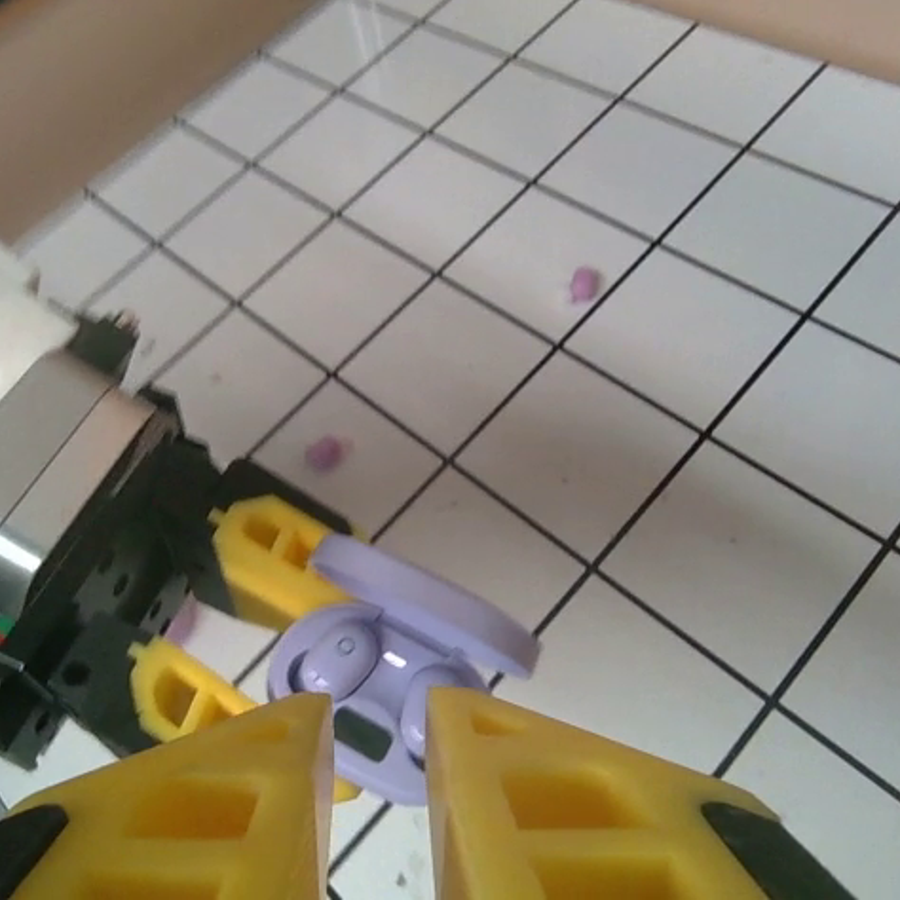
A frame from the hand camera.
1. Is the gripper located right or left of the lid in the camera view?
left
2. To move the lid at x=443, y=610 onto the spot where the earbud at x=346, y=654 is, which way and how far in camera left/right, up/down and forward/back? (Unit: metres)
0.022 metres left, then 0.015 metres down, then 0.019 metres forward
